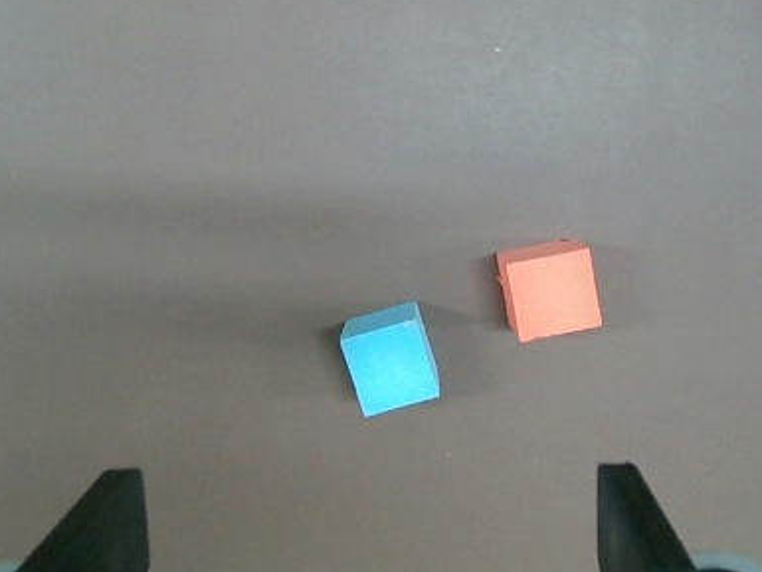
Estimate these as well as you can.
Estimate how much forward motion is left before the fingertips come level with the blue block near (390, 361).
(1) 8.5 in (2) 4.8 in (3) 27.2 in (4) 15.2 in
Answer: (4)
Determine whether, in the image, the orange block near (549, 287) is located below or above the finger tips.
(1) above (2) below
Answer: (1)
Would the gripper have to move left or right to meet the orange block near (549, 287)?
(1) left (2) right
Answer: (2)
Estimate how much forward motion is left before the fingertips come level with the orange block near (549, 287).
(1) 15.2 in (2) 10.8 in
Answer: (1)
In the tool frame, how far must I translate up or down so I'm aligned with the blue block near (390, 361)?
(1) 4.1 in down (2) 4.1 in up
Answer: (1)
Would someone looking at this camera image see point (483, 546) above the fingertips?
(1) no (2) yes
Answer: (1)
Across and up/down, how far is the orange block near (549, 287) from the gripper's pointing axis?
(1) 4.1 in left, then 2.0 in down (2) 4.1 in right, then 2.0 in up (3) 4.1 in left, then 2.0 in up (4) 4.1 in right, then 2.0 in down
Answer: (4)
